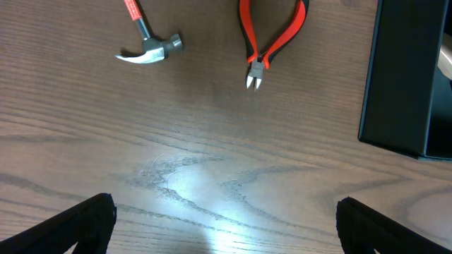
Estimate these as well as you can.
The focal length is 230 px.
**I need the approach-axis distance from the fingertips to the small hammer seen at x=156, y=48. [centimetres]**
16.5 centimetres.

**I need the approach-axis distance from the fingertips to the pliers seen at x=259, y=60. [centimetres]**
17.3 centimetres.

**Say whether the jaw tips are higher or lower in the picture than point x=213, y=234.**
Higher.

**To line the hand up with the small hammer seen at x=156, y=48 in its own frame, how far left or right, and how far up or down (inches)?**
Left 2.7 inches, up 1.7 inches.

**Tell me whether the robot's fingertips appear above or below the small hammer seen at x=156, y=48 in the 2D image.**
Below.

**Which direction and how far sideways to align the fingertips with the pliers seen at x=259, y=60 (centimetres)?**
Right 3.3 centimetres.

